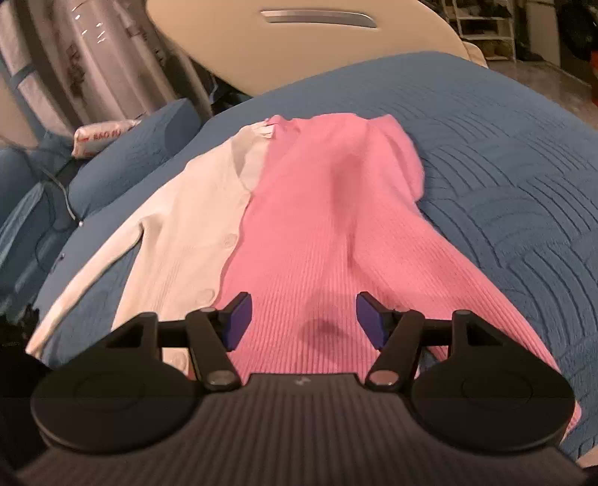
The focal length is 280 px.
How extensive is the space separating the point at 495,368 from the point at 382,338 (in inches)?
1.92

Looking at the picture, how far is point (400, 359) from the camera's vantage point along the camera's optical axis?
67 millimetres

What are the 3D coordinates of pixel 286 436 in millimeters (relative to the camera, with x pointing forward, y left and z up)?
(43, 3, -35)

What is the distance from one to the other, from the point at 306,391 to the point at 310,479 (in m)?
0.023

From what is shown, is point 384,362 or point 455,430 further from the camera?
point 384,362

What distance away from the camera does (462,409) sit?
0.148 ft

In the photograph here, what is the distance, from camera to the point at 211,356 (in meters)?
0.069

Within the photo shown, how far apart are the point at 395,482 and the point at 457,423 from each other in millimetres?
19

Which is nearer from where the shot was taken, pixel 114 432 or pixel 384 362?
pixel 114 432

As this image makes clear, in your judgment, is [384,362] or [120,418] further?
[384,362]

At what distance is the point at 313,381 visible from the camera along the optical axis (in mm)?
59

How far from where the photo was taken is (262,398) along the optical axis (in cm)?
5.4

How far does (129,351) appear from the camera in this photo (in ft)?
0.203

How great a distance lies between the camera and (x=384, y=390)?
57mm

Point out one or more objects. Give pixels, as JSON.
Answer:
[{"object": "cardigan", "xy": [321, 232]}, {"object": "white packet", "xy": [97, 140]}, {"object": "blue pillow", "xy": [138, 153]}, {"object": "blue quilted bedspread", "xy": [505, 157]}]

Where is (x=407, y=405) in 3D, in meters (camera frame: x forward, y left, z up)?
(0.050, -0.022, -0.033)

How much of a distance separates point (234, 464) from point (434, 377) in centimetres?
4.7

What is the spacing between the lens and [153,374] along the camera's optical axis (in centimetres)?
5.6
